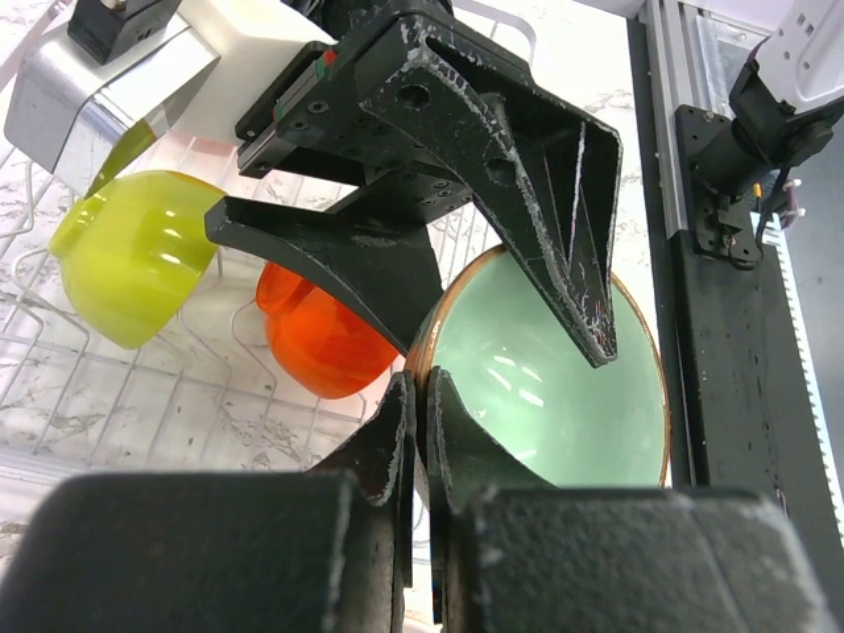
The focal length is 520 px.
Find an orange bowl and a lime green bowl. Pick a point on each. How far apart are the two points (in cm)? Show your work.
Orange bowl: pixel (321, 342), depth ≈ 28.0 cm
Lime green bowl: pixel (129, 244), depth ≈ 26.8 cm
Offset in the image plane ≈ 11.1 cm
Depth offset = 28.0 - 26.8 = 1.2 cm
Distance = √(offset in the image plane² + depth offset²) = √(11.1² + 1.2²) = 11.2 cm
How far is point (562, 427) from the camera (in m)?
0.20
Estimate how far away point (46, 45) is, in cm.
10.6
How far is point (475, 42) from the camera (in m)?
0.13
